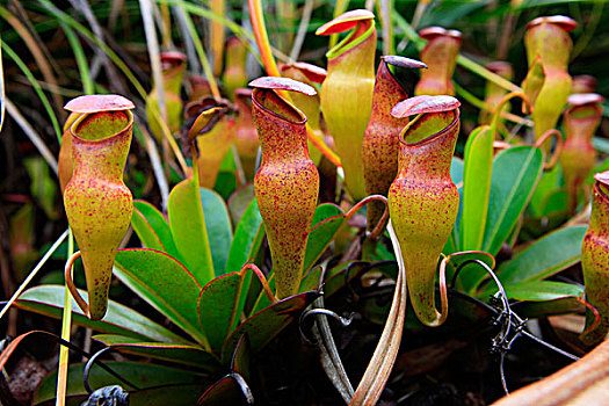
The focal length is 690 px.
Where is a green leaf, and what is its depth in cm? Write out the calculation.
Location: (106, 325)
Endpoints: (22, 295), (187, 341)
Apparent span = sqrt((187 - 22)^2 + (341 - 295)^2) = 171 px
Actual span ≈ 10.9 cm
Depth = focal length * actual span / apparent span = 690 * 10.9 / 171 = 44.0 cm
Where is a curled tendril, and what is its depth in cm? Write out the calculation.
Location: (505, 321)
Endpoints: (466, 261), (573, 360)
Apparent span = sqrt((573 - 466)^2 + (360 - 261)^2) = 146 px
Actual span ≈ 8.3 cm
Depth = focal length * actual span / apparent span = 690 * 8.3 / 146 = 39.2 cm
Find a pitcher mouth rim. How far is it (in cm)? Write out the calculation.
Location: (103, 138)
Endpoints: (70, 131), (132, 122)
Apparent span = sqrt((132 - 70)^2 + (131 - 122)^2) = 63 px
Actual span ≈ 3.3 cm
Depth = focal length * actual span / apparent span = 690 * 3.3 / 63 = 36.1 cm
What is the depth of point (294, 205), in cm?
37.3
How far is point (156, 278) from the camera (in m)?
0.425
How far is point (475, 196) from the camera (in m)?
0.485
